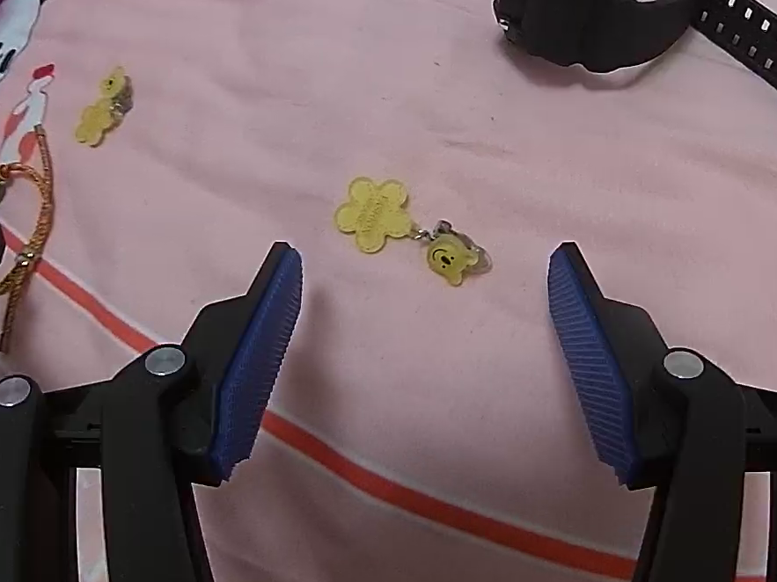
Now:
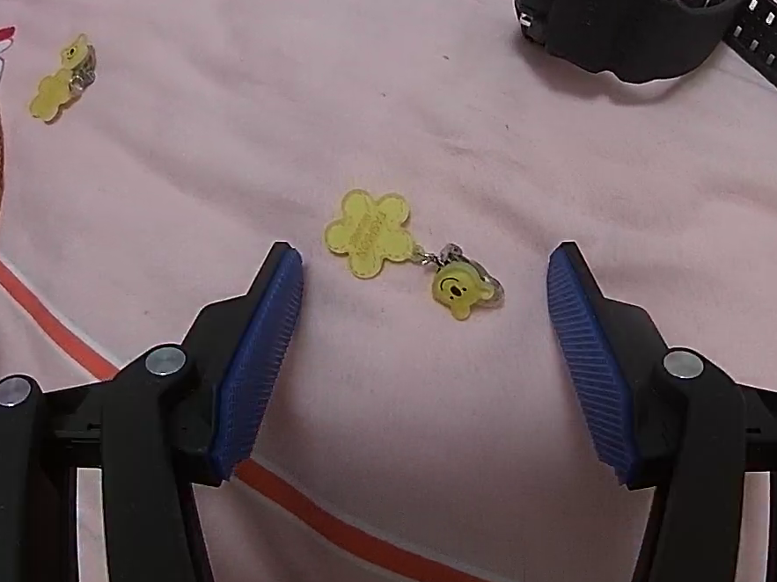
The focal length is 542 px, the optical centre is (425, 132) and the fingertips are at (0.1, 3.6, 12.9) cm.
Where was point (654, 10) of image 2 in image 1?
[609, 9]
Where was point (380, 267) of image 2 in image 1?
[382, 242]
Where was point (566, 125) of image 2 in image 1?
[546, 114]
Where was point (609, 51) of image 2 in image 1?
[576, 47]
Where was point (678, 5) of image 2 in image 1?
[640, 0]
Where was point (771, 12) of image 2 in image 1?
out of view
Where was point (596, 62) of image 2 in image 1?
[567, 57]
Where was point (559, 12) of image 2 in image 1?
[530, 17]
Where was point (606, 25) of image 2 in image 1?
[572, 25]
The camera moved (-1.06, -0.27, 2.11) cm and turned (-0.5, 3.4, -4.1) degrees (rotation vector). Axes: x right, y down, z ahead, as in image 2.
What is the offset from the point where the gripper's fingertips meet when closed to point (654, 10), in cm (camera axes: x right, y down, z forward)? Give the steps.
Match in image 1: (609, 9)
Lens distortion: too large to triangulate
Estimated depth ≈ 11.7 cm
Right of the camera ≈ 5.4 cm
Down from the camera ≈ -2.9 cm
Offset = (right, down, depth) − fingertips = (5.4, -2.9, 11.7) − (0.1, 3.6, 12.9) = (5.3, -6.5, -1.2) cm
Would closing now pinch that exact spot? no
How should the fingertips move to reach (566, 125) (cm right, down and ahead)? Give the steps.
Match in image 1: (546, 114)
Lens distortion: small
Corrected for the turn = (546, 114) rotated by (0.5, -3.4, 4.1) degrees = (514, 117)
Parallax in x = 514 − 566 = -52 px
Pixels from centre = 514 − 425 = 89 px
Depth = (focal length × move right − pixels from centre × move ahead) / parallax = (542 × (-1.06) − 89 × 2.11) / (-52) = (-574.52 − 187.79) / (-52) = -762.31 / (-52) = 14.7 cm
Right of the camera = (x − centre x) × depth / focal length = (566 − 425) × 14.7 / 542 = 3.8 cm
Down from the camera = (y − centre y) × depth / focal length = (125 − 132) × 14.7 / 542 = -0.2 cm
Offset = (right, down, depth) − fingertips = (3.8, -0.2, 14.7) − (0.1, 3.6, 12.9) = (3.7, -3.8, 1.8) cm
Would closing now pinch that exact spot? no
